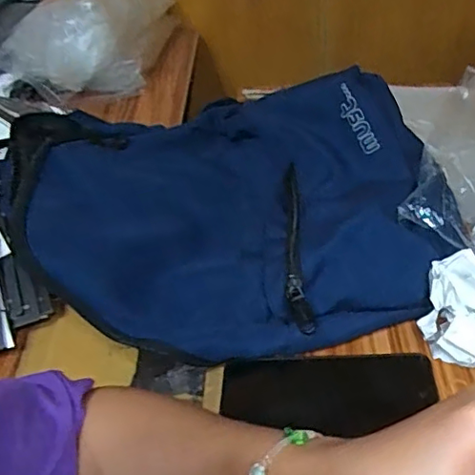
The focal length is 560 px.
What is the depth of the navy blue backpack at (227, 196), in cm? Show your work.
Opposite edges: (2, 210), (423, 148)
Actual size ≈ 42.2 cm
Size in the image = √((423 - 2)² + (210 - 148)²) = 426 px
Depth = focal length · actual size / size in the image = 560 · 42.2 / 426 = 55.5 cm
